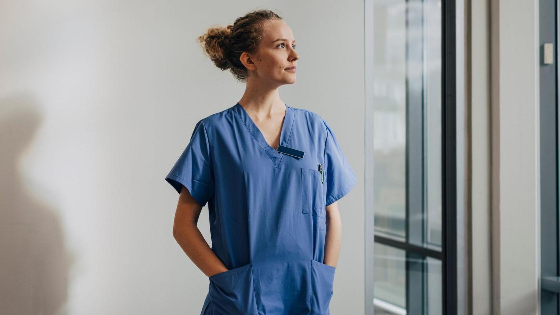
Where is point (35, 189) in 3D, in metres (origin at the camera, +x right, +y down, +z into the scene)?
(-0.76, 0.10, 1.38)

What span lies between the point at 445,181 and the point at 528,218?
0.41 meters

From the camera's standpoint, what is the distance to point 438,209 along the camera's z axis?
2.20 metres

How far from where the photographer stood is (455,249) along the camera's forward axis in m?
2.08

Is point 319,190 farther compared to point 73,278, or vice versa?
point 73,278

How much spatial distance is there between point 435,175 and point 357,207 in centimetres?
61

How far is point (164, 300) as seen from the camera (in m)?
1.52

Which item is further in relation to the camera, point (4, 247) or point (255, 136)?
point (4, 247)

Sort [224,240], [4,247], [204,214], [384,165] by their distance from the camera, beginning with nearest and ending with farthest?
[224,240] < [4,247] < [204,214] < [384,165]

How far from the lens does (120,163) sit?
1481 millimetres

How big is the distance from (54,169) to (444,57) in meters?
1.77

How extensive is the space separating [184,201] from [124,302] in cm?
60

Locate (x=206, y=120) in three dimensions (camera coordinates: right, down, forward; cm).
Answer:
(-19, -10, 114)

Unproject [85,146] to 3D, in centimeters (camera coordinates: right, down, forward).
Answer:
(-63, -4, 144)

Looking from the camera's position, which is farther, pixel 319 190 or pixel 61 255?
pixel 61 255

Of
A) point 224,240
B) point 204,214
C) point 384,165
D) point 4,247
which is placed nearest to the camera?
point 224,240

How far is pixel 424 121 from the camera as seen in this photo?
2.19 m

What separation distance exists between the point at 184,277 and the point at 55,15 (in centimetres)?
96

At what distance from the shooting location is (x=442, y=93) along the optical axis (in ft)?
7.11

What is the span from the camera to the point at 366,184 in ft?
6.01

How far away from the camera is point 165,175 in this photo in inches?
60.5

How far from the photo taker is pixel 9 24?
1.36 meters

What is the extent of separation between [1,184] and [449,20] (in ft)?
6.52
